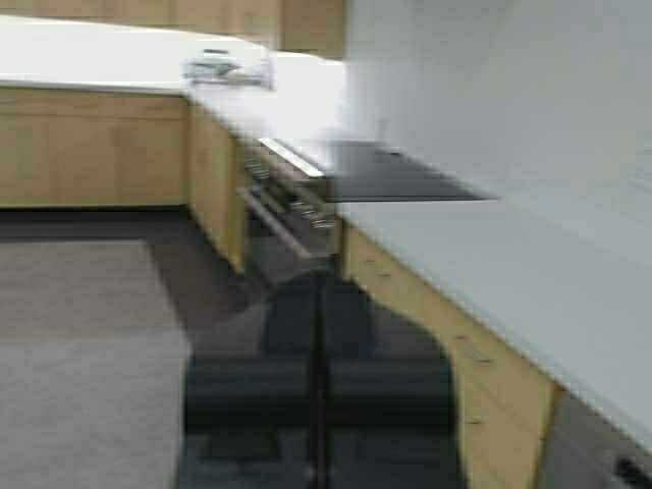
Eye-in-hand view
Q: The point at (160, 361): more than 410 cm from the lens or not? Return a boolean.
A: False
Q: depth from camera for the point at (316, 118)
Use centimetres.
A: 310.6
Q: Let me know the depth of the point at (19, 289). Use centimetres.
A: 288.3
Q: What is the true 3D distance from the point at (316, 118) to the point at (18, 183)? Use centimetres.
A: 163.4
